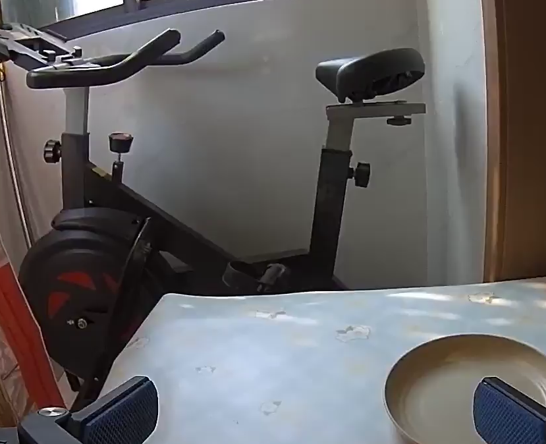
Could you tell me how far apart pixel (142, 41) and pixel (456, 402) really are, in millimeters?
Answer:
1134 millimeters
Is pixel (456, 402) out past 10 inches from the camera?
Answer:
yes
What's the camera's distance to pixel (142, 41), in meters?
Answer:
1.203 meters
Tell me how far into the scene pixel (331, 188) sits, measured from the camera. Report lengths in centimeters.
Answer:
101.1 centimeters
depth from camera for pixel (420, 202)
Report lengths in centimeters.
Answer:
127.4 centimeters
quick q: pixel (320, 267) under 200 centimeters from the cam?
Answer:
yes
